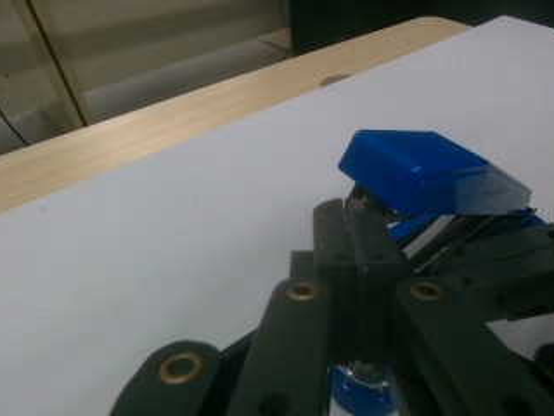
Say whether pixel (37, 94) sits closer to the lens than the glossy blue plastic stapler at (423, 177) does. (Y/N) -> N
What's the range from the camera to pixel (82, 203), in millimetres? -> 214mm
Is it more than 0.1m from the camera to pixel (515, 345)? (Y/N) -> Y
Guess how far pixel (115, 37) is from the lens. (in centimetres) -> 122.5cm
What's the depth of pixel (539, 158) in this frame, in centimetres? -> 22.7cm
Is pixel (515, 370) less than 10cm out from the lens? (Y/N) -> Y
